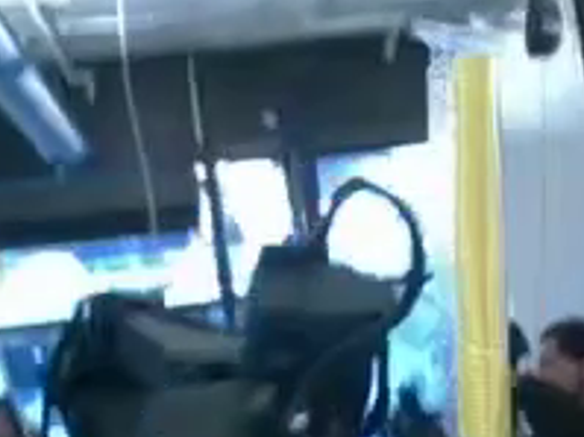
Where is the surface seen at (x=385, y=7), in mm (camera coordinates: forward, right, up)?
(4523, 451, 966)

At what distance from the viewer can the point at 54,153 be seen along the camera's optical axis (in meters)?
4.534

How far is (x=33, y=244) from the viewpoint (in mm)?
4612

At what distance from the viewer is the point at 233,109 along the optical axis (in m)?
4.712

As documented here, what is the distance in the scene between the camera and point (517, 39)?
4.310 m

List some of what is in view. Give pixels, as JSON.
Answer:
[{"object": "thin yellow utensil", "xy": [471, 359]}]

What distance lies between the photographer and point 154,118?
4.717 m

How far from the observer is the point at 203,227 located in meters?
4.598

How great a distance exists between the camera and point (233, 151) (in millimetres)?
4672

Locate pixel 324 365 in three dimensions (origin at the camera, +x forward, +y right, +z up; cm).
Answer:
(41.4, 1.5, -6.4)

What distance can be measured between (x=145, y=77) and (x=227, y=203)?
0.722m

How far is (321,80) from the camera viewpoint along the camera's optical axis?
15.458 ft

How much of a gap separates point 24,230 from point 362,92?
5.628 ft
